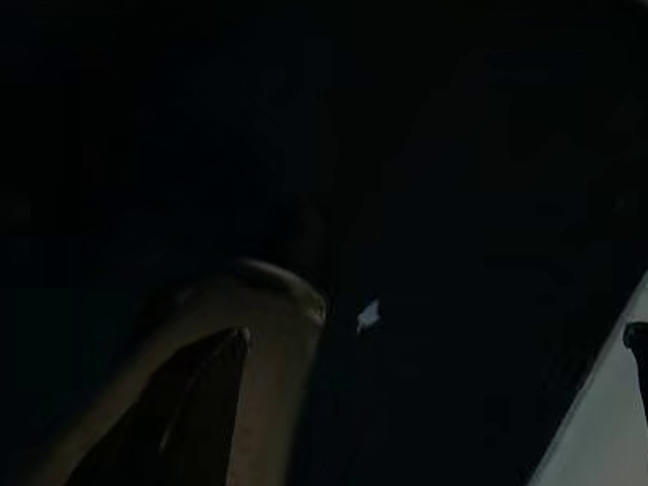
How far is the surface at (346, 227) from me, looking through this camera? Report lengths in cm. The camera is 61.2 cm from the surface at (346, 227).
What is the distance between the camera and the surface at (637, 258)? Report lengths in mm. 617 mm from the camera.
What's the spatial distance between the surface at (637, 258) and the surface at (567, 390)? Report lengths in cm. Straight line: 15.2 cm.
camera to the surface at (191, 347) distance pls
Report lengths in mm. Approximately 104 mm.
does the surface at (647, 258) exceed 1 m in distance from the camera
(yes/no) No
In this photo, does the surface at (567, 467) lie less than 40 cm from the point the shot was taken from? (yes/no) No
